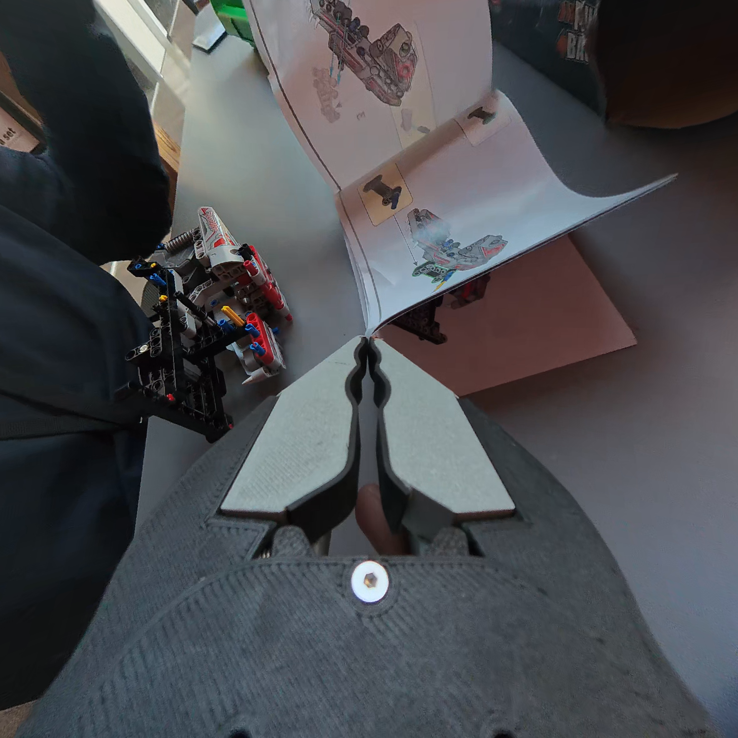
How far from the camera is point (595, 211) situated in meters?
0.15

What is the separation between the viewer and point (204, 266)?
8.85 inches

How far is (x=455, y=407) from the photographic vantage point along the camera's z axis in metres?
0.09

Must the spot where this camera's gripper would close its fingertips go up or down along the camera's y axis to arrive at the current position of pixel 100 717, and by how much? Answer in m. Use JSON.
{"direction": "down", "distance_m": 0.056}

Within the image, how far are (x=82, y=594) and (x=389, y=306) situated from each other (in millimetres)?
307

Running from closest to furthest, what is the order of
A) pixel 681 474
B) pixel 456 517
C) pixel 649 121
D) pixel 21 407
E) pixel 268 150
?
pixel 456 517 → pixel 681 474 → pixel 649 121 → pixel 21 407 → pixel 268 150

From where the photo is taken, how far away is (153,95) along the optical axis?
3.21m

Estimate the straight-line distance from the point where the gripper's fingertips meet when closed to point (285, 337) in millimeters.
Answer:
102

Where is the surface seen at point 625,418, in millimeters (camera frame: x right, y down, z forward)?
(112, 22, 135)

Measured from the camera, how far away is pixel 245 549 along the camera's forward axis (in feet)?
0.19

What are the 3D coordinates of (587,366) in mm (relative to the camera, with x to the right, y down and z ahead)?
(104, -1, 148)

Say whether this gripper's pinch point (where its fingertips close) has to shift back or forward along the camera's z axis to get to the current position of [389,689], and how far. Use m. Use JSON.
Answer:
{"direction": "back", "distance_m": 0.113}

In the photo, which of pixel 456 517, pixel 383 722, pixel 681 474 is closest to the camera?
pixel 383 722

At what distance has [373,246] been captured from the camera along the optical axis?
0.22 m

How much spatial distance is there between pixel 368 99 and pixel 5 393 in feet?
1.05

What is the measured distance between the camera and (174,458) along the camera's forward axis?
0.766 feet

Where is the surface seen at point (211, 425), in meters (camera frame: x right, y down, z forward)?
(-0.095, 0.034, 0.187)

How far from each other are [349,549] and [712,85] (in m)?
0.30

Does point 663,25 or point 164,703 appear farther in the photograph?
point 663,25

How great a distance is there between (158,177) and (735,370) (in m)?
0.55

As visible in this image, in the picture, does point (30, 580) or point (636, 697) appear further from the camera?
point (30, 580)

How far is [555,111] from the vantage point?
207 millimetres

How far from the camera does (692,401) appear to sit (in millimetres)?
128

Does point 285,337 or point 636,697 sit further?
point 285,337

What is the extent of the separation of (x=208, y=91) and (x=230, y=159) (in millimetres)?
220

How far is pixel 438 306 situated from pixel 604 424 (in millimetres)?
103

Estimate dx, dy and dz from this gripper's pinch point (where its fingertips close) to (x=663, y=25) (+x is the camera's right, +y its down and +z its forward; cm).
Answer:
(15.1, -16.2, 0.6)
